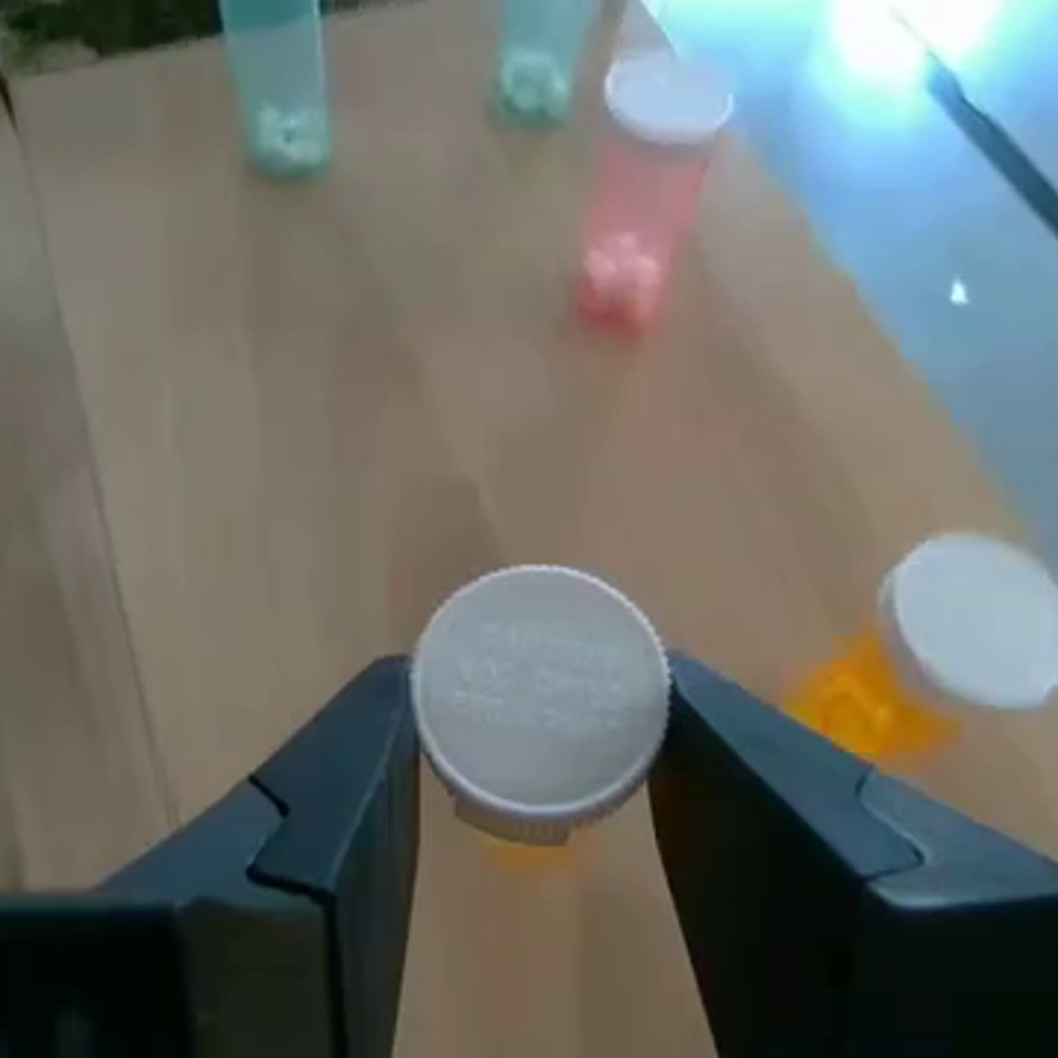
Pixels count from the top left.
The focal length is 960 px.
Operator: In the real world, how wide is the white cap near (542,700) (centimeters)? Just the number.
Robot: 3
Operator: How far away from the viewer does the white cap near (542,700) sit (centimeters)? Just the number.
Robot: 9
